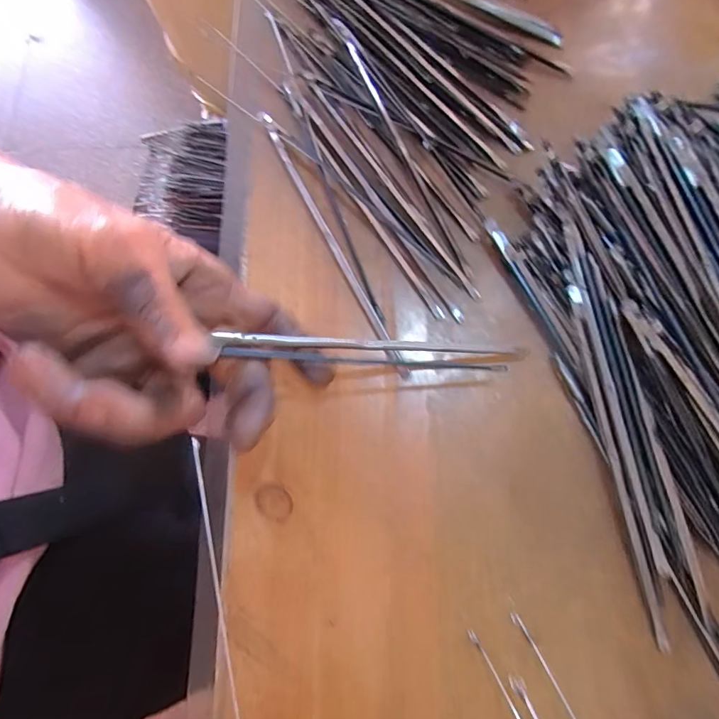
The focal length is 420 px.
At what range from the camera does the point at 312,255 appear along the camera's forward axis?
0.249 metres

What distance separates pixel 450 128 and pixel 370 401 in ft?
0.608

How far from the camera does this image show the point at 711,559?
0.690ft

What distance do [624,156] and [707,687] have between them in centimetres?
26.2

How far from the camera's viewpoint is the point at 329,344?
20.0 cm

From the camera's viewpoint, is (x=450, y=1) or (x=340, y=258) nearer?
(x=340, y=258)

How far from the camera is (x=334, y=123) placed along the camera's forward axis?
26.4 cm

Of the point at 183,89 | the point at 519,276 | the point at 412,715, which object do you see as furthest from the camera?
the point at 183,89

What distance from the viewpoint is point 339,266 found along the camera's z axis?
9.65 inches

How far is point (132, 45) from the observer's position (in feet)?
3.503

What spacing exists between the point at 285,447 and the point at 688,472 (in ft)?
0.692

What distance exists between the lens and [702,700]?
19.7 cm

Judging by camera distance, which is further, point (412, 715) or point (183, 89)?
point (183, 89)

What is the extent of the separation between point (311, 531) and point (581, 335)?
179 mm

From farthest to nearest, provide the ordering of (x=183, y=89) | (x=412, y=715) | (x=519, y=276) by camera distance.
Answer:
(x=183, y=89)
(x=519, y=276)
(x=412, y=715)

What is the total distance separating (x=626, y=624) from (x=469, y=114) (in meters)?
0.303

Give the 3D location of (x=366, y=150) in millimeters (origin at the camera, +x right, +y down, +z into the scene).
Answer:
(5, -134, 261)

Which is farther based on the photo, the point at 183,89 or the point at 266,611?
the point at 183,89

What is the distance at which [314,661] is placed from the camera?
20.6 centimetres

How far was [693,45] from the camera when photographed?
29.2 cm

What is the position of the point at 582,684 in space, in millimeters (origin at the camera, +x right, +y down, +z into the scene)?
(105, 153, 199)

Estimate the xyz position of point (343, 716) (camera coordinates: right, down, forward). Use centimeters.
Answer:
(-0.7, 16.8, 20.2)

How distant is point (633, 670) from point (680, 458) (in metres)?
0.104
